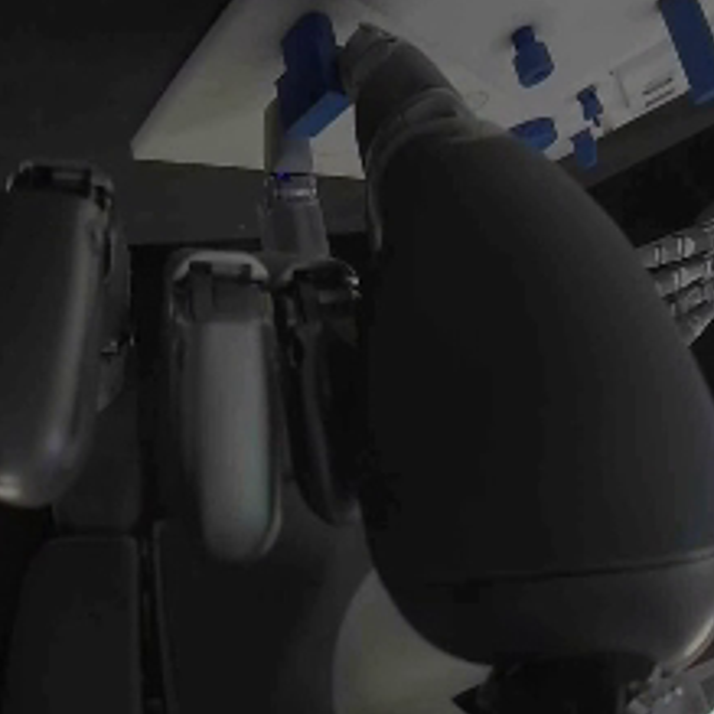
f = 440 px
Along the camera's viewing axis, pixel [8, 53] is 0.091 meters out.
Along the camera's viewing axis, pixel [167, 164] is 0.185 meters out.
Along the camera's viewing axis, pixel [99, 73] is 0.114 meters out.
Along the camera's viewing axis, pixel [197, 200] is 0.233 meters out.
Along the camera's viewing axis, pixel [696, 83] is 0.117 meters out.
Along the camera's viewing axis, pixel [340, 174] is 0.245 meters out.
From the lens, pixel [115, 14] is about 0.095 meters away.
